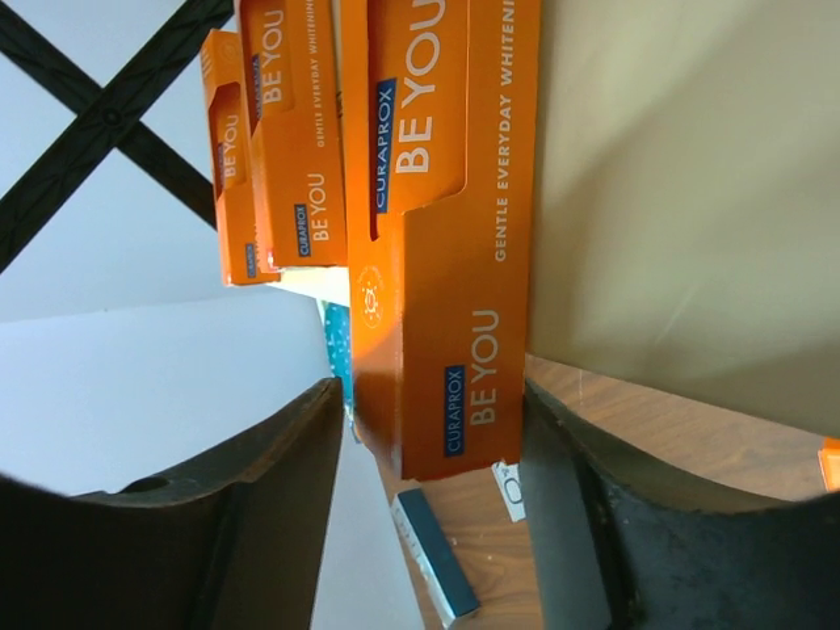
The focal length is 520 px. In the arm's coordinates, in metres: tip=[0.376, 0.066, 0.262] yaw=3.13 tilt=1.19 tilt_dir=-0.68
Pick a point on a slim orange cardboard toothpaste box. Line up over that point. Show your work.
Slim orange cardboard toothpaste box: at (219, 51)
Where the gripper would land: (425, 385)
Error right in the image ≈ -0.247 m
Error up in the image ≈ 0.137 m
Image right, in the arm's axes = (cos(yaw), sin(yaw)) = (cos(3.13), sin(3.13)) = (-1.000, 0.012)
Image up, in the arm's axes = (-sin(yaw), cos(yaw)) = (-0.012, -1.000)
Move = error right × image right + error up × image up = -0.247 × (-1.000, 0.012) + 0.137 × (-0.012, -1.000) = (0.245, -0.140) m
Goal = tip + move = (0.376, 0.066) + (0.245, -0.140) = (0.621, -0.074) m
Length of the move = √(0.245² + (-0.140)²) = 0.282 m
Lined up before moving (within 0.02 m)? 0.282 ≥ 0.02, so no
